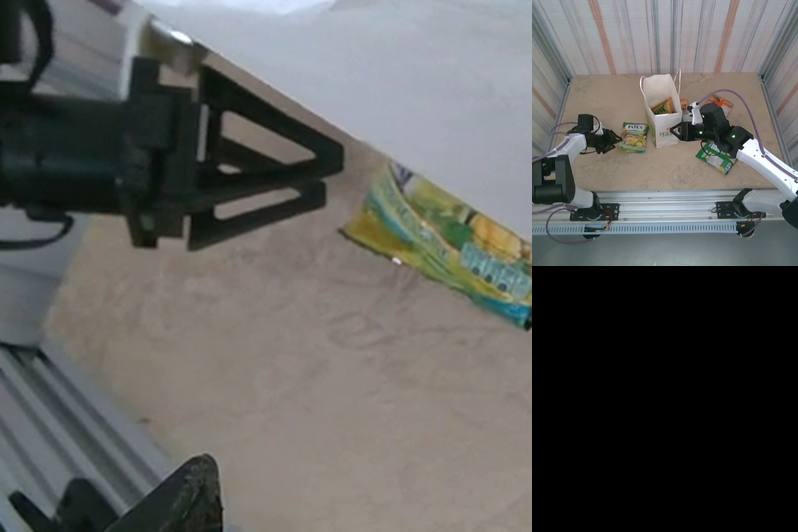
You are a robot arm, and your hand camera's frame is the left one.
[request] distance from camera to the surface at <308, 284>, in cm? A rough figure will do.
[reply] 47
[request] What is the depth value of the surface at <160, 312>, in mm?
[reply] 584
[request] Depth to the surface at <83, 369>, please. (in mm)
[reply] 644
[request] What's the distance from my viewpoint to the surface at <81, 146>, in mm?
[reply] 368
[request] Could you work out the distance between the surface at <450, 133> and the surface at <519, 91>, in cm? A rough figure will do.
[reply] 3
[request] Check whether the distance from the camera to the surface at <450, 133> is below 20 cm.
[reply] Yes.
